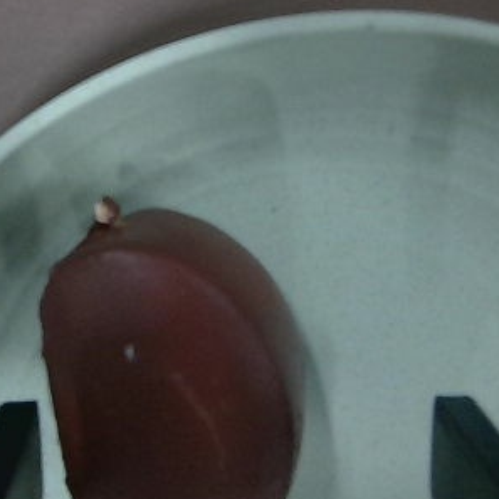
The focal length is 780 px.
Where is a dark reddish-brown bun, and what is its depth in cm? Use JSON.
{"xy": [168, 392], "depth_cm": 12.3}
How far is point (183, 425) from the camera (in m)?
0.12
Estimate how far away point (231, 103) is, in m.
0.14
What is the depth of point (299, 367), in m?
0.15
